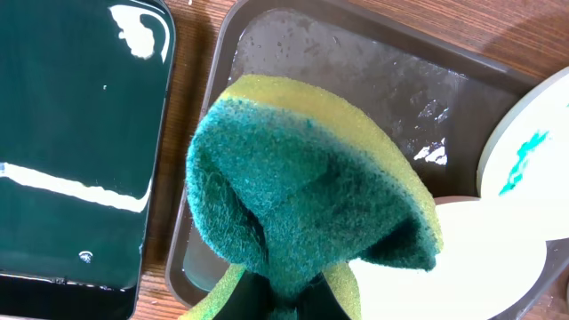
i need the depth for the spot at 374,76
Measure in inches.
9.0 in or so.

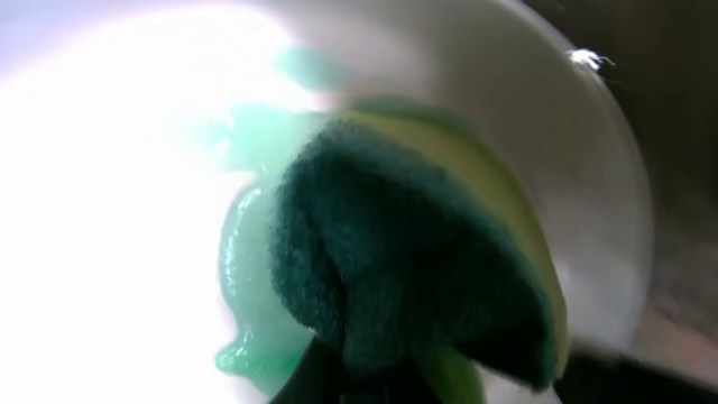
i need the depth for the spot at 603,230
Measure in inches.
4.8 in or so.

